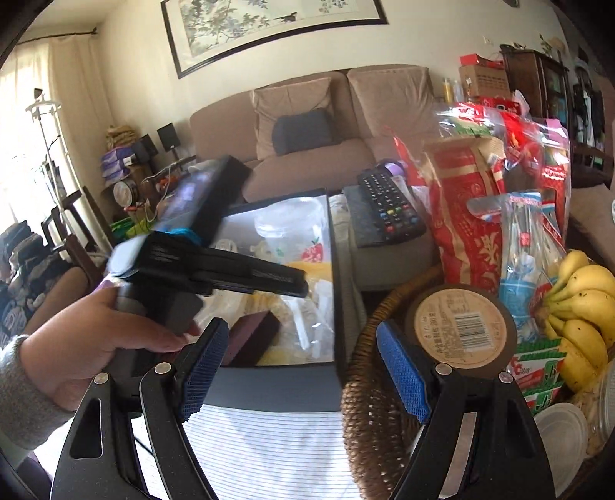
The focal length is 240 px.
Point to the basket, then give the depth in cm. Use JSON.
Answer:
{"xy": [368, 415], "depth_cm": 14.3}

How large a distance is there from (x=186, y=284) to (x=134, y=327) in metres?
0.04

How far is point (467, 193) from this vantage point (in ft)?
0.61

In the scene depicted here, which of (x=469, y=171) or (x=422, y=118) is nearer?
(x=469, y=171)

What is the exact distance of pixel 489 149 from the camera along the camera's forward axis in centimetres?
18.3

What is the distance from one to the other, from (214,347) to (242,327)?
16.8 cm

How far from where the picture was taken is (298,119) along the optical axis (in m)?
1.21

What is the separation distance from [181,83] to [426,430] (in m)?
2.21

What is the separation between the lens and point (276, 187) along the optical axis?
3.462 ft

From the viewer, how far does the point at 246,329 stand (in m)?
0.24

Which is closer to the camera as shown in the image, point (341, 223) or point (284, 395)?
point (284, 395)

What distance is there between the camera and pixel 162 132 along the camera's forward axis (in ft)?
4.85

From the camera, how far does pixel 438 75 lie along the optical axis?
1.15m

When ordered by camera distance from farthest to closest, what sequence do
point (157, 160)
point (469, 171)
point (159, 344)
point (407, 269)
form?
1. point (157, 160)
2. point (407, 269)
3. point (469, 171)
4. point (159, 344)

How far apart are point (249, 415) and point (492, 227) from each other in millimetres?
333

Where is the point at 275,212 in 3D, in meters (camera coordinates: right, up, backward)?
(-0.046, 0.071, -0.386)

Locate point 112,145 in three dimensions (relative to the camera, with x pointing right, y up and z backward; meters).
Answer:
(-1.678, 0.975, -1.411)

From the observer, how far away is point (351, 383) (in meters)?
0.17
